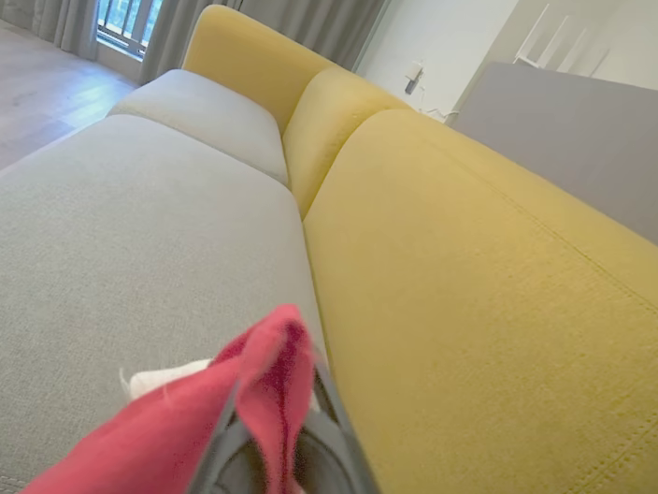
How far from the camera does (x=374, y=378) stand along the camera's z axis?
58.4cm

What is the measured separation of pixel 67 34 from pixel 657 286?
11.312 feet

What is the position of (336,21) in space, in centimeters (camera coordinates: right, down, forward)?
(3.6, -141.1, 315.7)

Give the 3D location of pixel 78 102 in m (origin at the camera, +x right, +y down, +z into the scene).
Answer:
(-1.194, -0.690, 2.184)

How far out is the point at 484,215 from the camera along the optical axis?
0.589 m

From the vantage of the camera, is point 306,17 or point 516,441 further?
point 306,17

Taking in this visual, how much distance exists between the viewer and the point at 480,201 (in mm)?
621

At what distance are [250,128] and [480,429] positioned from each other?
4.907 feet

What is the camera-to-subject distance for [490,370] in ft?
1.391

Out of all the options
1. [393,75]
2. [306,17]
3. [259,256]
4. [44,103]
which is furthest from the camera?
[306,17]

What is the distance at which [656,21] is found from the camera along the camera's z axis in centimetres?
132.4

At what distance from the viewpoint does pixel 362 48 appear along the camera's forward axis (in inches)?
127.49

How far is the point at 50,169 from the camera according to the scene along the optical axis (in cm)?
70.3

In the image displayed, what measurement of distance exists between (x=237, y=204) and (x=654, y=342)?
0.753m

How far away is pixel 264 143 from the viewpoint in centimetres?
165.3

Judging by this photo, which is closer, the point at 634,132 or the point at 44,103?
the point at 634,132

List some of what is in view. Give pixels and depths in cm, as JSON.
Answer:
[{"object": "grey sofa seat", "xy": [52, 261], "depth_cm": 49.4}]

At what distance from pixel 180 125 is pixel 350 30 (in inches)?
86.54
